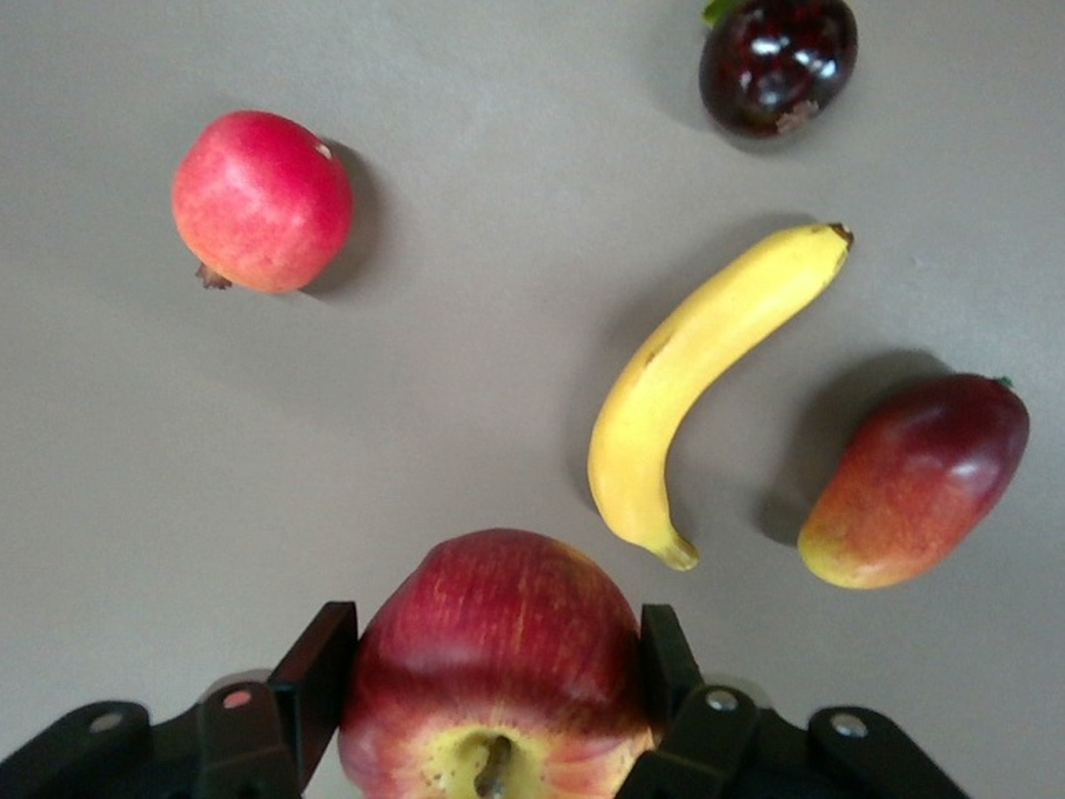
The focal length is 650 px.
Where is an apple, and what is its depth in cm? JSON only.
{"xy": [496, 686], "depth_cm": 12.5}
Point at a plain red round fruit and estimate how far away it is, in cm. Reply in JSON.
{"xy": [260, 198], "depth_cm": 26.8}
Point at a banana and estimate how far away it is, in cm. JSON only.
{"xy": [789, 267], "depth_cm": 28.4}
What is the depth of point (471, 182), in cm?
32.4
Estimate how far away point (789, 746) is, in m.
0.11
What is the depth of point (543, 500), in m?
0.37
